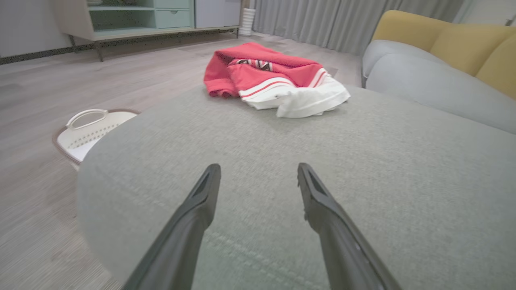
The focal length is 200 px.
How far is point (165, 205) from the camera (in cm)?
17.1
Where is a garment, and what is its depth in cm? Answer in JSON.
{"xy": [274, 80], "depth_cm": 28.8}
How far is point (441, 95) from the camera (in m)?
0.598
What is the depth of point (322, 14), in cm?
310.1
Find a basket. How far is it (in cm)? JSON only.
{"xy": [90, 128], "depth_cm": 59.5}
